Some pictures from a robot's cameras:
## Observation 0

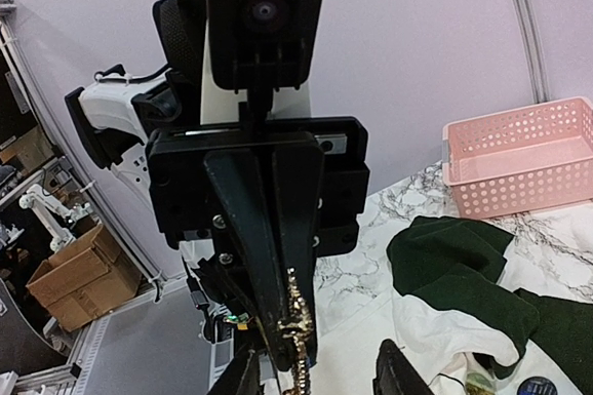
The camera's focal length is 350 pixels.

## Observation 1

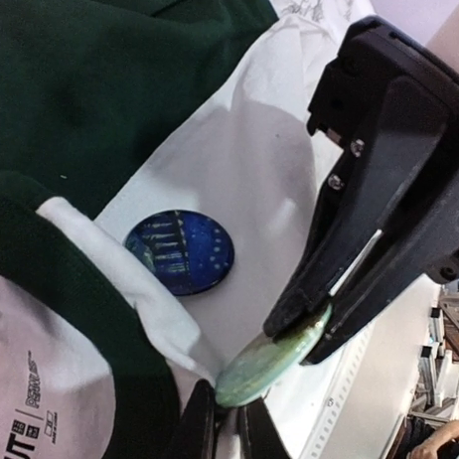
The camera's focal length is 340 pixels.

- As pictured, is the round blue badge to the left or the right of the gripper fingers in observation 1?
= left
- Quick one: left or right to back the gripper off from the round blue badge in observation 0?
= left
